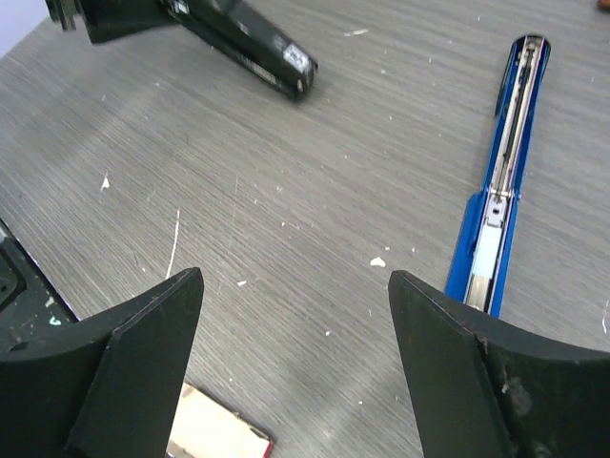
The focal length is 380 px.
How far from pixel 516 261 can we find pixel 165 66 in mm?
404

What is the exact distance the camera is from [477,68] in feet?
1.057

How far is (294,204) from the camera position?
1.026ft

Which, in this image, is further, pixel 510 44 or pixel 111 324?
pixel 510 44

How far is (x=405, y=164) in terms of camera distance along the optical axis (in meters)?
0.303

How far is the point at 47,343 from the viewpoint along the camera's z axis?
7.6 centimetres

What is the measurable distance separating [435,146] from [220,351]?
0.763 ft

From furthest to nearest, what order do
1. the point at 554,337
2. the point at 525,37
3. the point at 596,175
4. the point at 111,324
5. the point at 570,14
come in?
the point at 570,14, the point at 525,37, the point at 596,175, the point at 554,337, the point at 111,324

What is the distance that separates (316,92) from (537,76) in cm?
18.0

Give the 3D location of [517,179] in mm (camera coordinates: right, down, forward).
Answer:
(146, -36, 250)

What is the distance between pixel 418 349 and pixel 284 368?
0.166 m

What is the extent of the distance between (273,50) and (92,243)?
23.9cm

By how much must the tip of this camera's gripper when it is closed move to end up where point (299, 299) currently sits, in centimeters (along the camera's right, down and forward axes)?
(0.2, 3.1, 13.1)

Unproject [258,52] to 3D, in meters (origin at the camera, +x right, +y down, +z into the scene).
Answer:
(-0.034, -0.152, 0.313)

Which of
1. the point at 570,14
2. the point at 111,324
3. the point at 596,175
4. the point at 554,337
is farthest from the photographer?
the point at 570,14

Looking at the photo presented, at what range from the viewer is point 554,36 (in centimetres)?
31.6

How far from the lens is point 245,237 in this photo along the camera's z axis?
312 mm

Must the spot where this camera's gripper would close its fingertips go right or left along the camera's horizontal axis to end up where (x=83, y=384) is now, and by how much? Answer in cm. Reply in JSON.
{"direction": "left", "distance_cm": 3.8}

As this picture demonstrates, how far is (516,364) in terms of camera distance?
6.4 centimetres

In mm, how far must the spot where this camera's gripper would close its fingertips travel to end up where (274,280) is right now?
144

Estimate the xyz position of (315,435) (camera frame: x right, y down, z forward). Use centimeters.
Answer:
(1.0, 13.1, 24.2)

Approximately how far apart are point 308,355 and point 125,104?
340 mm

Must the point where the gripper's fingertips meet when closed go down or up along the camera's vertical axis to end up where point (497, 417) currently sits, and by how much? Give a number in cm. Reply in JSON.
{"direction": "down", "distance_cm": 1.7}

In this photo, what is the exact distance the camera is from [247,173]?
33.7cm

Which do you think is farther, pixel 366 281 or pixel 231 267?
pixel 231 267

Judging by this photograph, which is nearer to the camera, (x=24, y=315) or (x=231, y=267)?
(x=231, y=267)

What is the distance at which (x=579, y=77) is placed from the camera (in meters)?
0.295
